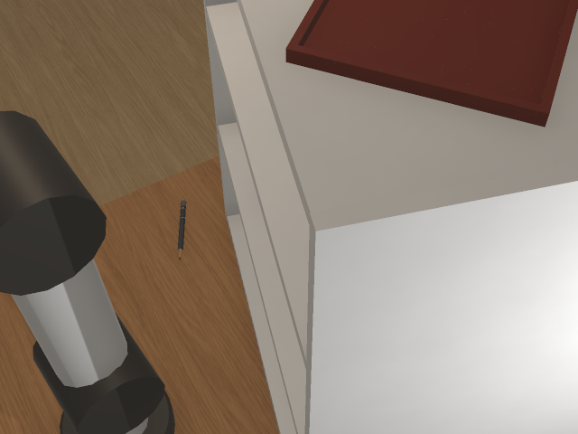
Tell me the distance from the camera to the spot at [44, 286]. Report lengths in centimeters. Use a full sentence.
The distance between the camera and the spot at [44, 286] comes out to 69.3 centimeters.
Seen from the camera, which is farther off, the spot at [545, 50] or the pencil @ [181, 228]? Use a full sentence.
Of the spot at [545, 50] and the pencil @ [181, 228], the one with the larger depth is the pencil @ [181, 228].
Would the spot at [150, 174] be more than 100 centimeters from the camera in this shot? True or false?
true
